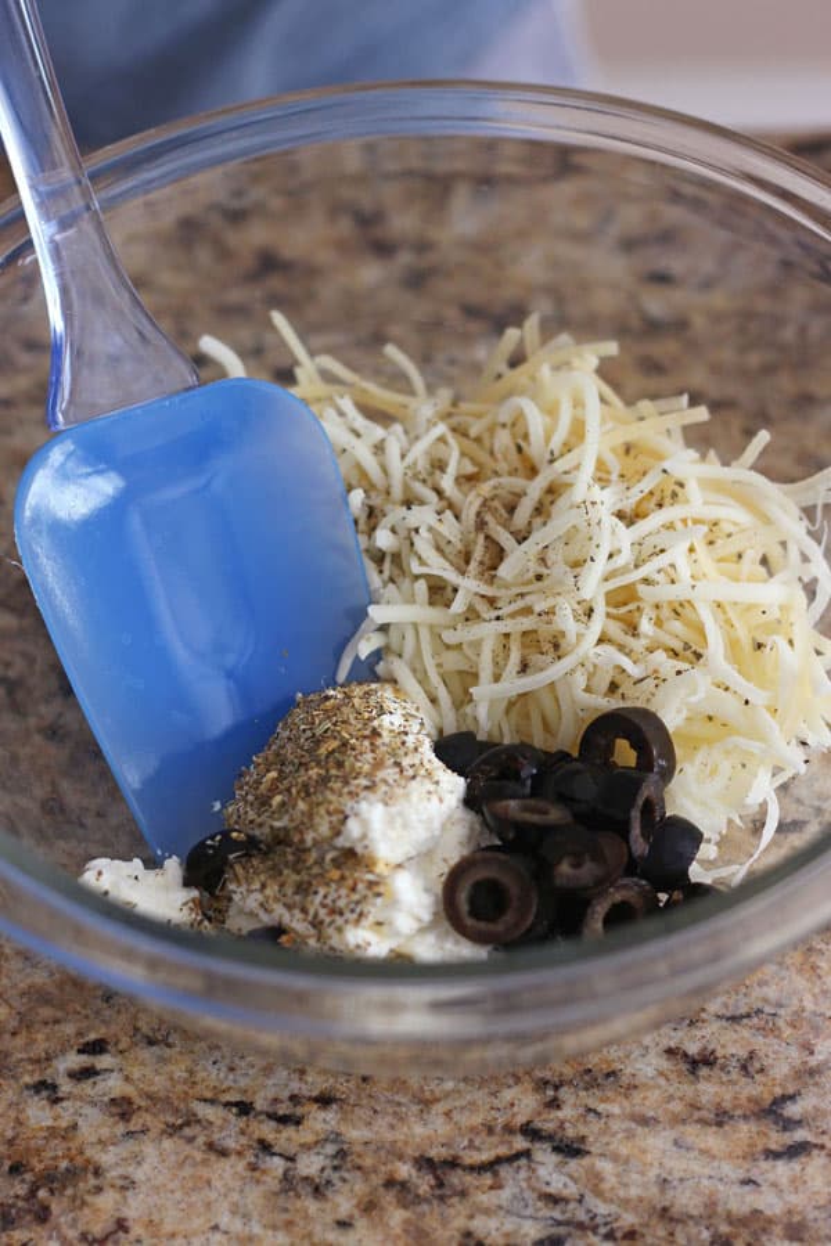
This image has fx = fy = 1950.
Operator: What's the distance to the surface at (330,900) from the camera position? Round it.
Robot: It's roughly 31 cm from the lens.
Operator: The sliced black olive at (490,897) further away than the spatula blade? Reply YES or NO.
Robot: NO
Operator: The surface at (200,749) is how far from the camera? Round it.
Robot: I'd say 36 cm.
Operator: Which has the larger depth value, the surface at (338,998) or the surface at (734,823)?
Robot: I think the surface at (734,823).
